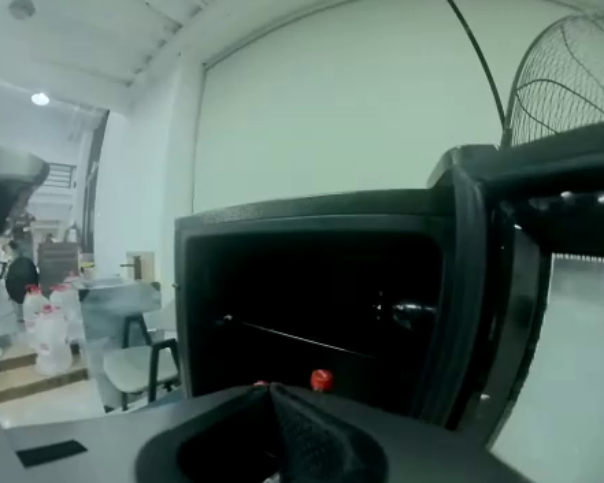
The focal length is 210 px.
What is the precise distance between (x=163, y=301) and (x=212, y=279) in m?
1.220

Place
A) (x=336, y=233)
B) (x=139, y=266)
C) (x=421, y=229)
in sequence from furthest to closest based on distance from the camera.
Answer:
1. (x=139, y=266)
2. (x=336, y=233)
3. (x=421, y=229)

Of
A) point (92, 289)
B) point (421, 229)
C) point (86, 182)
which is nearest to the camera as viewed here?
point (421, 229)

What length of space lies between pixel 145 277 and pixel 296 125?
139.8cm

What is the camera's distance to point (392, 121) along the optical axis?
2.782ft

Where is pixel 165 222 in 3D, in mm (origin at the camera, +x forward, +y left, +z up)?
(1228, 910, 162)

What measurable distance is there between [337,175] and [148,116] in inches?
69.13

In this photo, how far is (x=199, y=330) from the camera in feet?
0.956

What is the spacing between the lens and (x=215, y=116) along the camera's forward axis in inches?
52.58

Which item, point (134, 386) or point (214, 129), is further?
point (214, 129)

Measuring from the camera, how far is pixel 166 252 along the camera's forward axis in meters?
1.227

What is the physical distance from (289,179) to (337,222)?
919mm

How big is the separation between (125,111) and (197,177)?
67.82 inches

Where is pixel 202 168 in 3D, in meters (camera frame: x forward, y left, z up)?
(1.362, 0.686, 0.539)

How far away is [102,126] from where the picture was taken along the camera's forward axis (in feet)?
11.249

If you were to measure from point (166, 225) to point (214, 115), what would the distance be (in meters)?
0.860

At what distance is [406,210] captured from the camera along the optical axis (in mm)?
157

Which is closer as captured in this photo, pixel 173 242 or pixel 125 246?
pixel 173 242

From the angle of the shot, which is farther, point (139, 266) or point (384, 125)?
point (139, 266)

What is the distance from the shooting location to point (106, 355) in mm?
762

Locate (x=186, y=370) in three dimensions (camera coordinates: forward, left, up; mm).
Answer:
(268, 190, -212)

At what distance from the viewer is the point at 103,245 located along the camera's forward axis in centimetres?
192.6

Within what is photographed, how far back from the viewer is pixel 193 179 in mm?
1405
